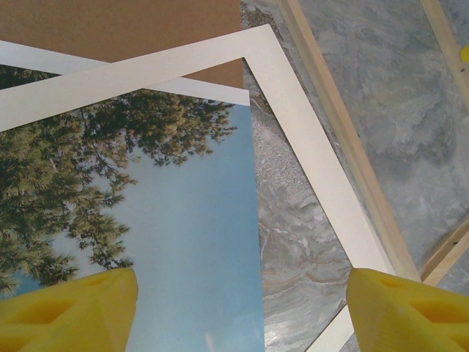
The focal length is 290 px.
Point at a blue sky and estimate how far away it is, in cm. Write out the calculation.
Position in the image: (191, 242)
Endpoints: (125, 235), (257, 228)
Size in pixels = sqrt((257 - 125)^2 + (235 - 228)^2) = 132 px
Physical size ≈ 10.4 cm
Distance from the camera = focal length * physical size / size in pixels = 290 * 10.4 / 132 = 22.8 cm
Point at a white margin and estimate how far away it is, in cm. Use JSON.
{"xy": [38, 100], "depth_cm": 18.8}
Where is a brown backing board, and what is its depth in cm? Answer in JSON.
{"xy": [108, 31], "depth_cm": 21.9}
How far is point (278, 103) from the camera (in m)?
0.283
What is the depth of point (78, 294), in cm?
7.2
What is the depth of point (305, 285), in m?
0.256
